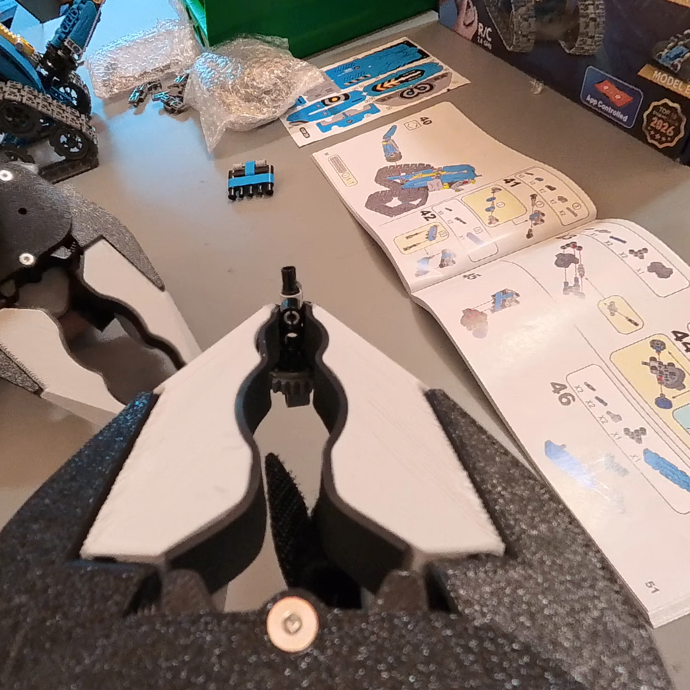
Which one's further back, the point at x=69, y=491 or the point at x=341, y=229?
the point at x=341, y=229
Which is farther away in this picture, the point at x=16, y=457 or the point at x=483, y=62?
the point at x=483, y=62
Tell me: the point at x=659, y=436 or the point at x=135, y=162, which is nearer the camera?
the point at x=659, y=436
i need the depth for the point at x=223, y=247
roughly 321 mm
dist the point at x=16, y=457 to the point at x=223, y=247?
roughly 197 mm
